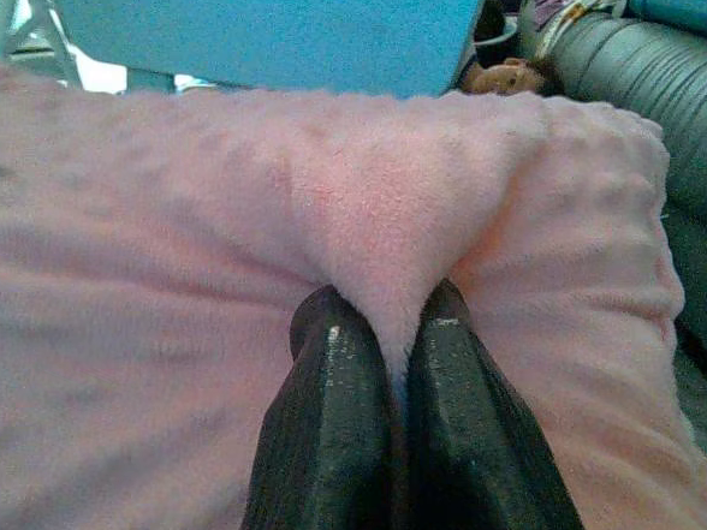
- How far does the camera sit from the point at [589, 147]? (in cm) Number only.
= 15.7
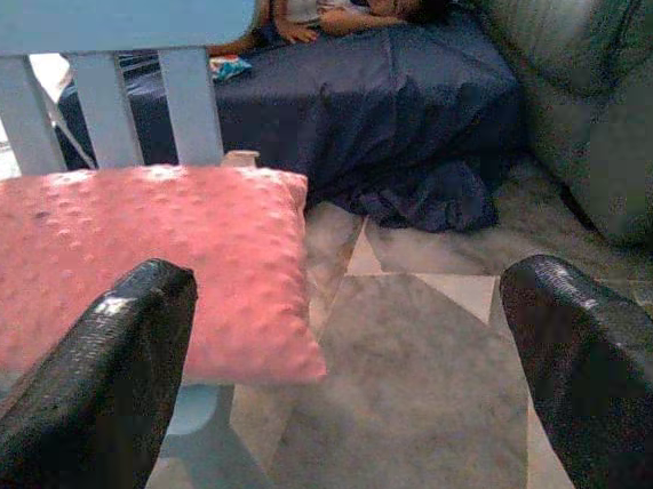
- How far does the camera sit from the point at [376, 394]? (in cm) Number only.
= 69.6
